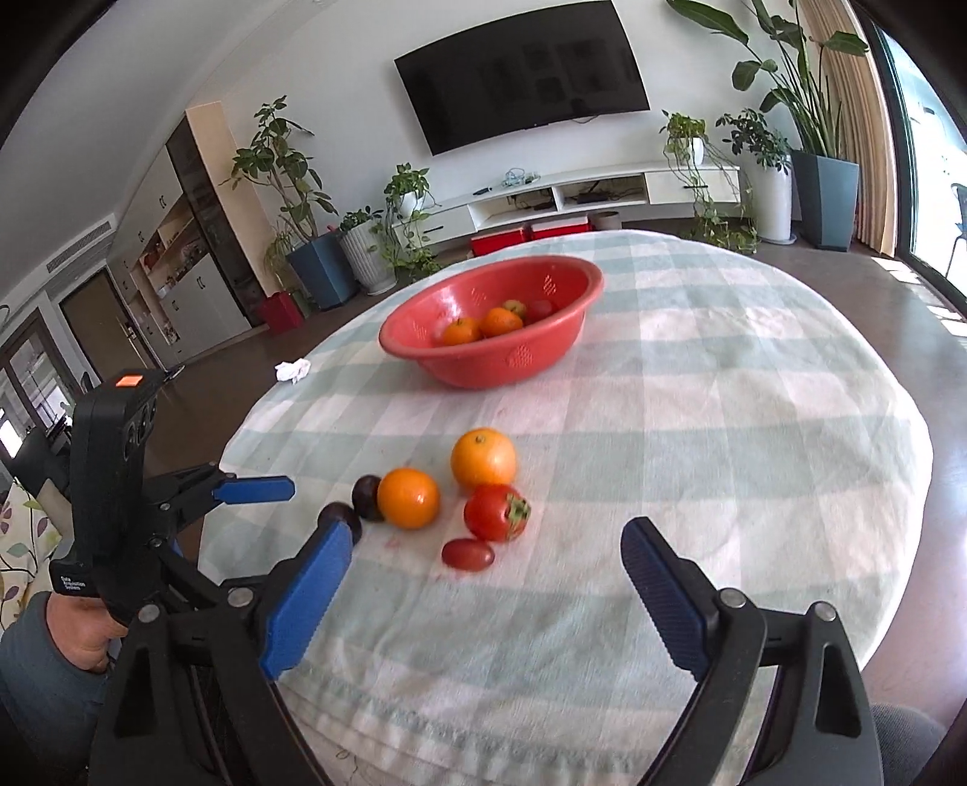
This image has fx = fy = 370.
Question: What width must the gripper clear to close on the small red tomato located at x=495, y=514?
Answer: Probably around 3.3 cm.

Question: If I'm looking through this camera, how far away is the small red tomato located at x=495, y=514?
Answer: 17.5 cm or so.

